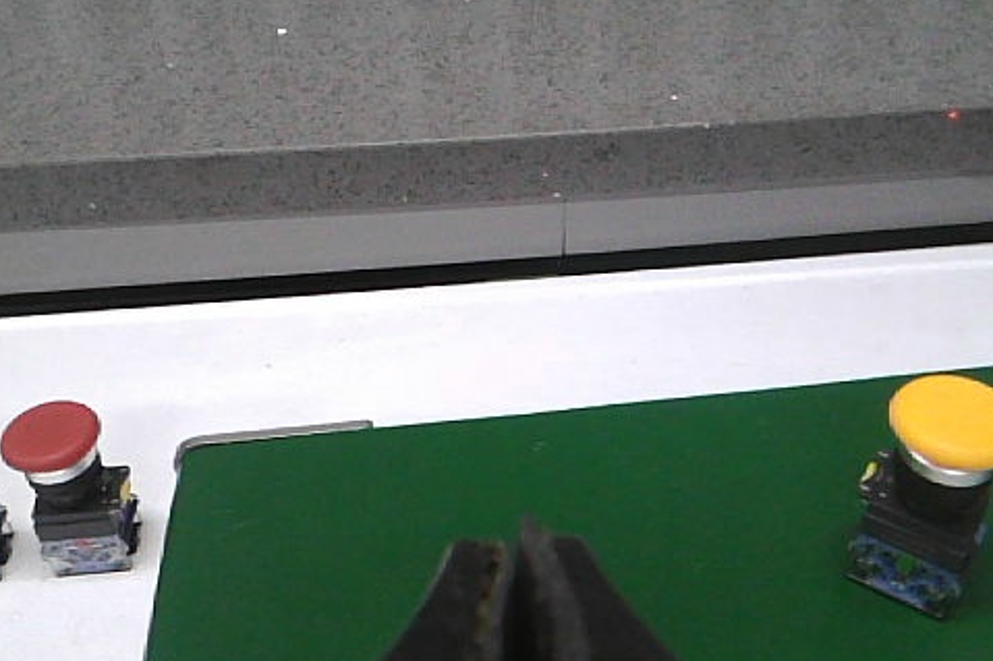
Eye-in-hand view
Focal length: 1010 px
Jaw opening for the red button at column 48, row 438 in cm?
The true width of the red button at column 48, row 438 is 3.8cm.
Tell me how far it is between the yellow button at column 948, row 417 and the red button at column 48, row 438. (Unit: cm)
The distance from the yellow button at column 948, row 417 to the red button at column 48, row 438 is 33.5cm.
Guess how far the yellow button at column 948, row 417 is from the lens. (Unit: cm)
The depth at the yellow button at column 948, row 417 is 32.4cm.
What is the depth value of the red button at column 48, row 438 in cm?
The camera is separated from the red button at column 48, row 438 by 41.0cm.
